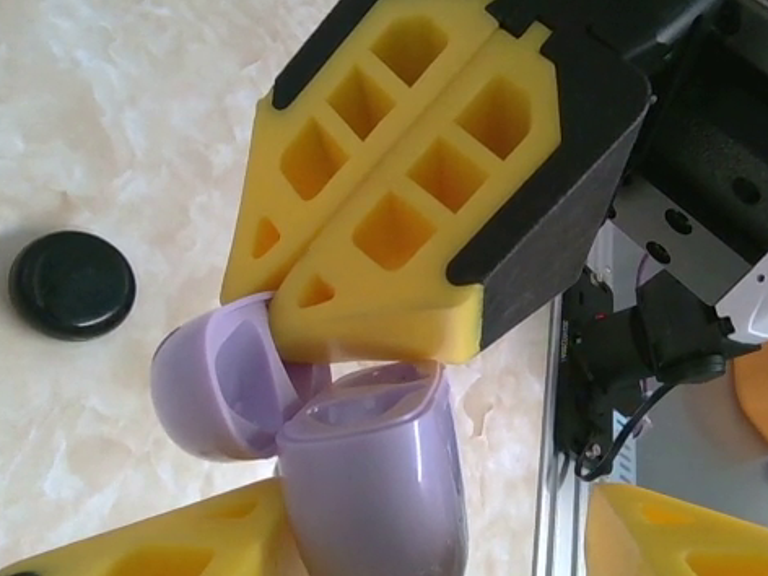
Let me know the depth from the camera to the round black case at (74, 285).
About 27.1 cm.
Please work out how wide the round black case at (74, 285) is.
About 4.8 cm.
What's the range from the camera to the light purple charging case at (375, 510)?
About 7.3 cm.
